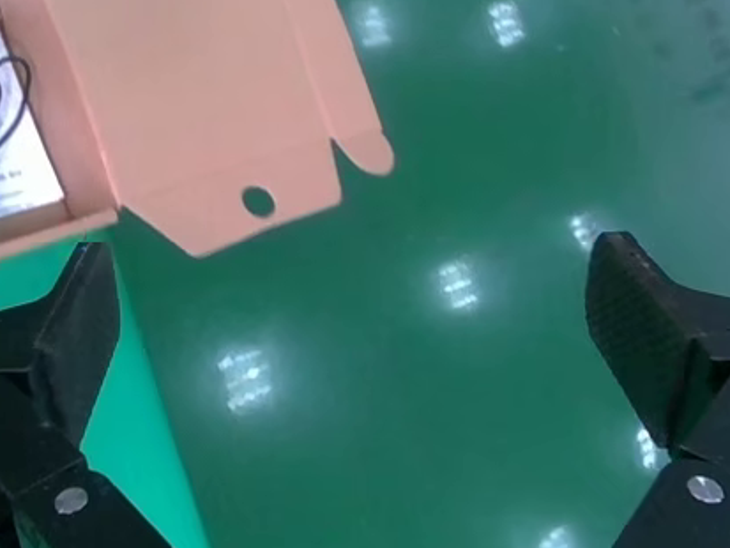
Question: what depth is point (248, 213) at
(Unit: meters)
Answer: 0.485 m or so.

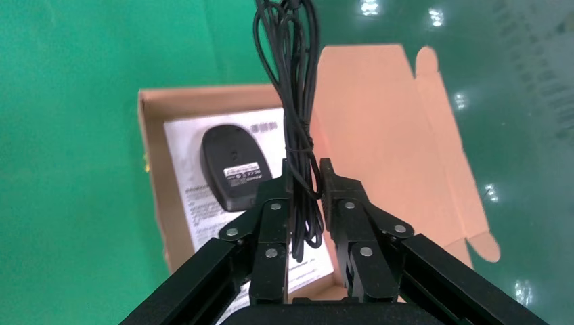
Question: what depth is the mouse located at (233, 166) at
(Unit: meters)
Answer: 0.315 m or so.

